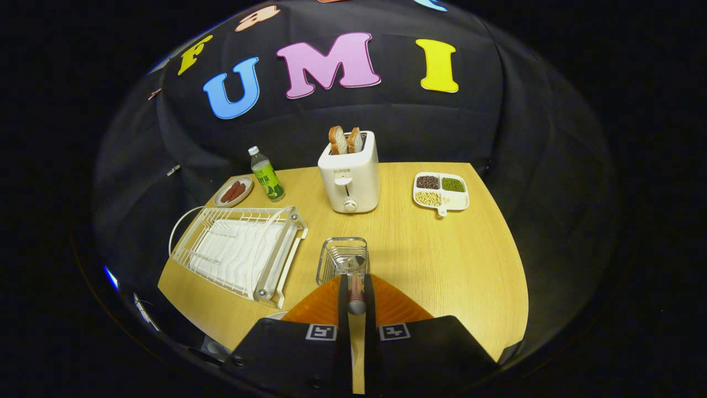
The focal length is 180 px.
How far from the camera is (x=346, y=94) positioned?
1.708 ft

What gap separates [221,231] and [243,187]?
0.809 feet

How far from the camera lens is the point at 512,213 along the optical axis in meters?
0.599

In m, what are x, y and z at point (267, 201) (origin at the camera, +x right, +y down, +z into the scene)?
(-0.306, -0.018, 0.553)

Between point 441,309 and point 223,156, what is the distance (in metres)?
1.082

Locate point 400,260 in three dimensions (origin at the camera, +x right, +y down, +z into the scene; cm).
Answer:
(8.2, 12.1, 33.5)

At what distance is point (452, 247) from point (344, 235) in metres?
0.240

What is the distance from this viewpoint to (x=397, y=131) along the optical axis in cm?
62.6

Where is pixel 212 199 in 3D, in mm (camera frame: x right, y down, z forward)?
(-665, -37, 631)

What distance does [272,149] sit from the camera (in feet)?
2.265

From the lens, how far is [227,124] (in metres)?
0.573

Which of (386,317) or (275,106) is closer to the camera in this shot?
(386,317)

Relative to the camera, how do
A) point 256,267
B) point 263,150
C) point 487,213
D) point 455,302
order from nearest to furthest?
1. point 455,302
2. point 256,267
3. point 487,213
4. point 263,150

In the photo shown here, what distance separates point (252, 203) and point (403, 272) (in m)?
0.539

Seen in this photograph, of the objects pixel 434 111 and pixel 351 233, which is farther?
pixel 434 111

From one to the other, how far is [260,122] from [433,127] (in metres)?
0.699

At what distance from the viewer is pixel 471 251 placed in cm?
31.5

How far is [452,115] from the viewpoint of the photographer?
1.808 ft

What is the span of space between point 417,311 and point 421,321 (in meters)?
0.016

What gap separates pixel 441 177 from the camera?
0.490 meters

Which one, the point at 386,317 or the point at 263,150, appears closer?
the point at 386,317

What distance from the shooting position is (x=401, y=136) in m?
0.641

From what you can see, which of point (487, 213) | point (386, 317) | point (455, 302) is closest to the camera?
point (386, 317)
